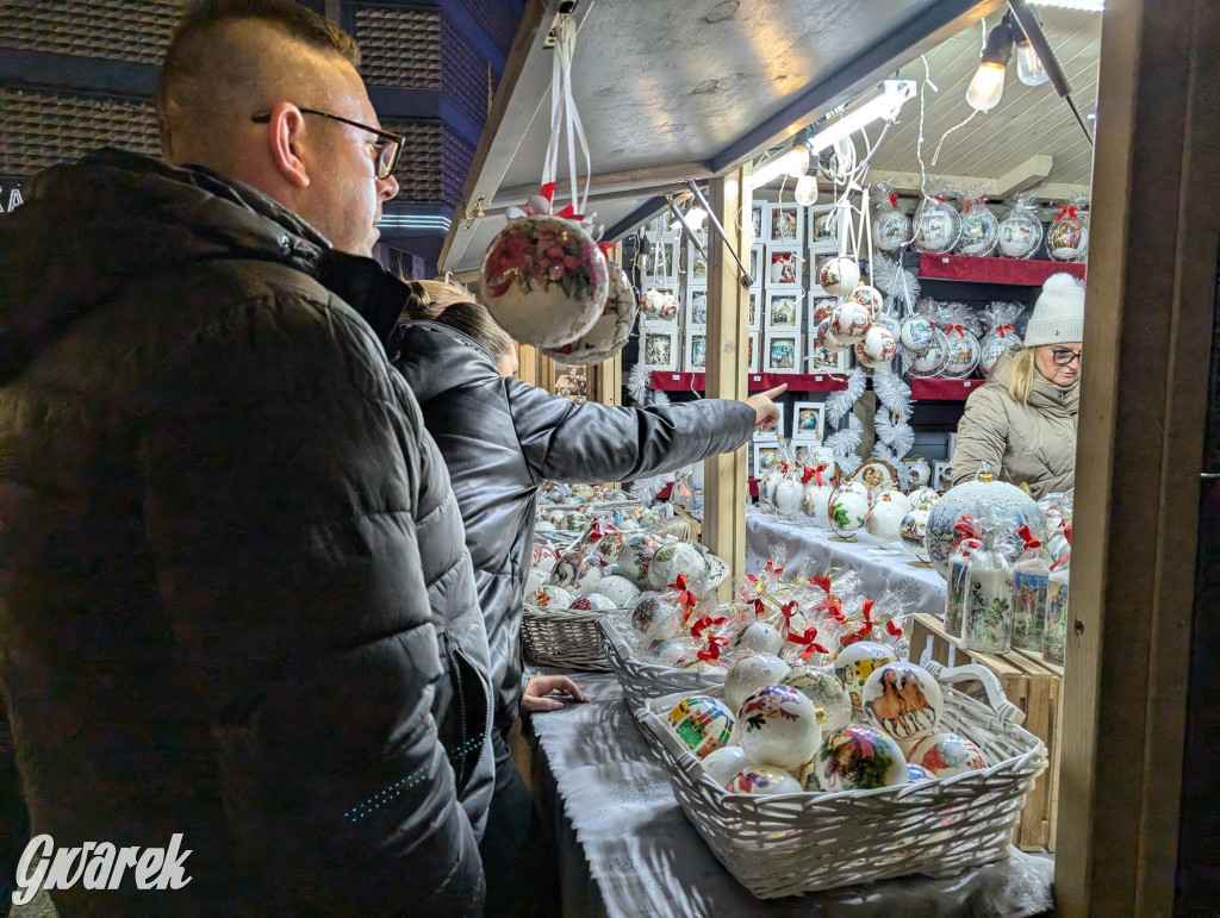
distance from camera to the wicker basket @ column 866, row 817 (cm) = 97
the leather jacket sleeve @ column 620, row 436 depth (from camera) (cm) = 155
